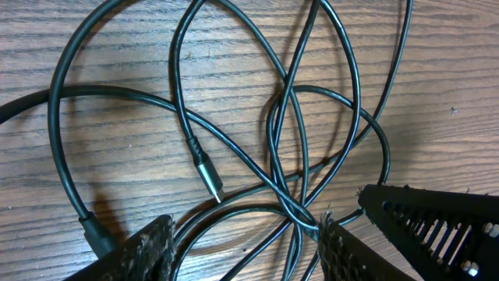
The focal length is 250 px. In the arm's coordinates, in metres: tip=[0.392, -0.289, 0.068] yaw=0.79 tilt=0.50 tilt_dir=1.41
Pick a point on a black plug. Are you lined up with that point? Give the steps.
Black plug: pixel (101, 240)
Spot straight below the gripper: (207, 182)
Error right in the image ~ -0.055 m
Error up in the image ~ -0.024 m
Image right, in the arm's axes = (cos(yaw), sin(yaw)) = (cos(0.79), sin(0.79)) = (0.704, 0.710)
Image up, in the arm's axes = (-sin(yaw), cos(yaw)) = (-0.710, 0.704)
Move = error right * image right + error up * image up = -0.055 * (0.704, 0.710) + (-0.024) * (-0.710, 0.704) = (-0.022, -0.056) m
Goal = tip + move = (0.392, -0.289) + (-0.022, -0.056) = (0.370, -0.345) m
Length of the move = sqrt((-0.022)**2 + (-0.056)**2) = 0.060 m
Lined up (within 0.02 m)? 0.060 >= 0.02, so no
